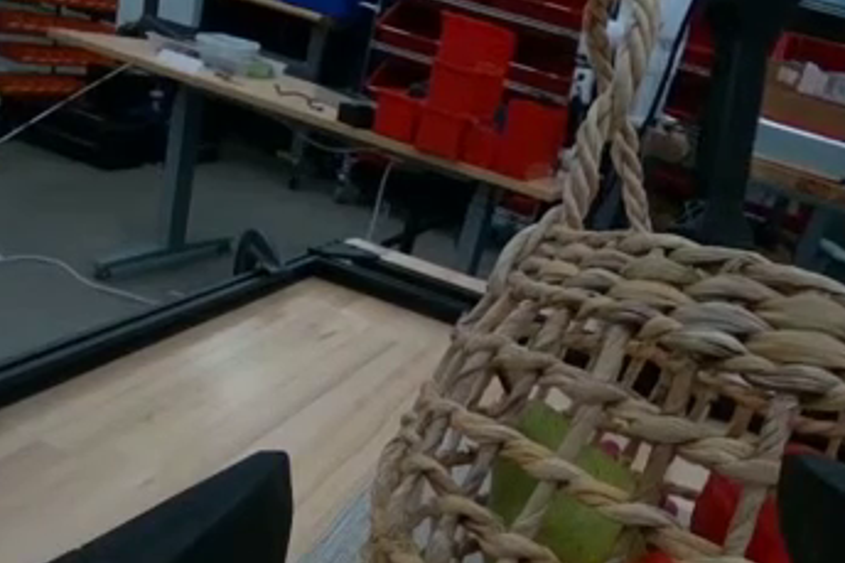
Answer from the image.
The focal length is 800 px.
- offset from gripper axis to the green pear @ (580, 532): 1.4cm to the right, 4.7cm down
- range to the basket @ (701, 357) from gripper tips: 9.2cm
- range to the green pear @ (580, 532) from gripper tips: 8.0cm
